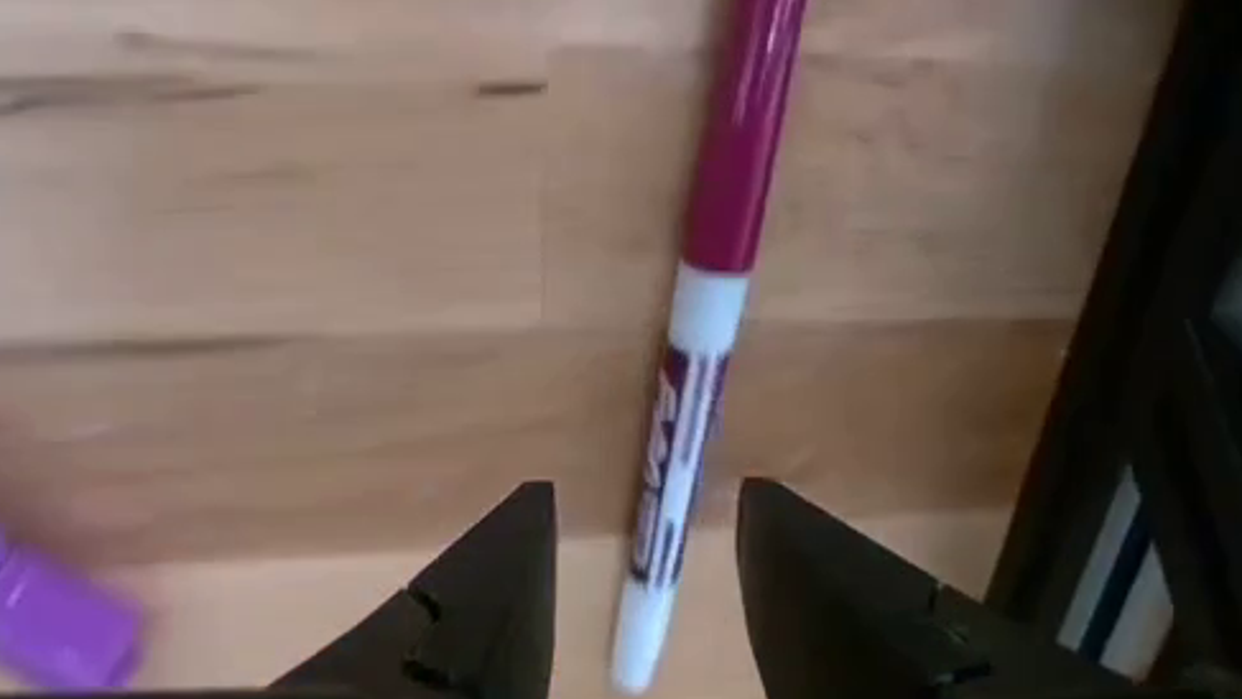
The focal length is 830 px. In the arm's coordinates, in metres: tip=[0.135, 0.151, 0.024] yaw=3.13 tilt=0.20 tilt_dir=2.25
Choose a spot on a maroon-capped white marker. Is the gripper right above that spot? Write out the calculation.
Maroon-capped white marker: pixel (694, 345)
Where the gripper would land: (606, 359)
Gap right in the image ≈ 0.013 m
Gap up in the image ≈ 0.006 m
Image right, in the arm's axes = (cos(yaw), sin(yaw)) = (cos(3.13), sin(3.13)) = (-1.000, 0.012)
Image up, in the arm's axes = (-sin(yaw), cos(yaw)) = (-0.012, -1.000)
Move = gap right × image right + gap up × image up = 0.013 × (-1.000, 0.012) + 0.006 × (-0.012, -1.000) = (-0.013, -0.006) m
Goal = tip + move = (0.135, 0.151) + (-0.013, -0.006) = (0.122, 0.145) m
Length of the move = √((-0.013)² + (-0.006)²) = 0.014 m
Lined up (within 0.02 m)? 0.014 < 0.02, so yes
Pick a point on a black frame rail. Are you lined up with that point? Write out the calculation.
Black frame rail: pixel (1174, 294)
Where the gripper would land: (606, 359)
Gap right in the image ≈ 0.092 m
Gap up in the image ≈ 0.014 m
Image right, in the arm's axes = (cos(yaw), sin(yaw)) = (cos(3.13), sin(3.13)) = (-1.000, 0.012)
Image up, in the arm's axes = (-sin(yaw), cos(yaw)) = (-0.012, -1.000)
Move = gap right × image right + gap up × image up = 0.092 × (-1.000, 0.012) + 0.014 × (-0.012, -1.000) = (-0.092, -0.013) m
Goal = tip + move = (0.135, 0.151) + (-0.092, -0.013) = (0.043, 0.138) m
Length of the move = √((-0.092)² + (-0.013)²) = 0.093 m
Lined up (within 0.02 m)? 0.093 ≥ 0.02, so no
